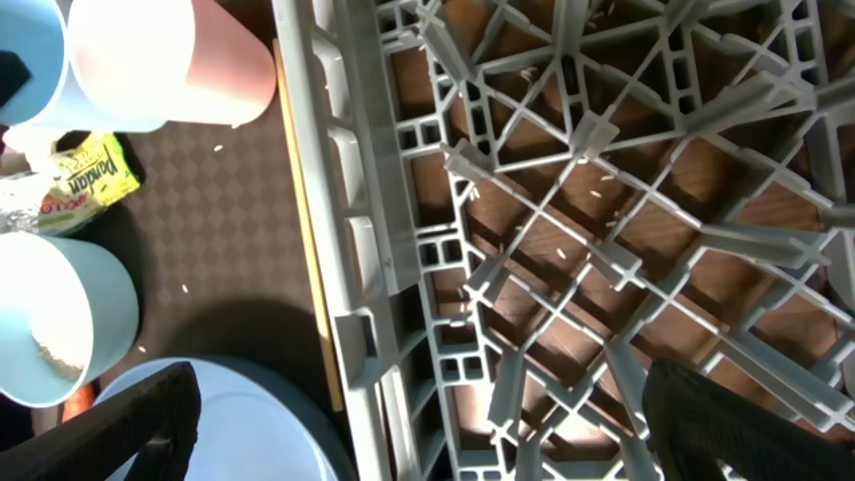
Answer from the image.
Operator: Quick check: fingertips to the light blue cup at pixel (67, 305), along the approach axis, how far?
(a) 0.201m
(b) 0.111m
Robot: a
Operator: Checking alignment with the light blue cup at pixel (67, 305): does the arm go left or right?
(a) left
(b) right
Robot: a
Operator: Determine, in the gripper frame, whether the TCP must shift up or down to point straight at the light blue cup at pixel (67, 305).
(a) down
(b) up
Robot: a
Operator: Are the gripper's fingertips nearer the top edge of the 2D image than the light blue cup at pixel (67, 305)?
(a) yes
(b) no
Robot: b
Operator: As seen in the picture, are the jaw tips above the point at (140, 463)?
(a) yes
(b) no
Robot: a
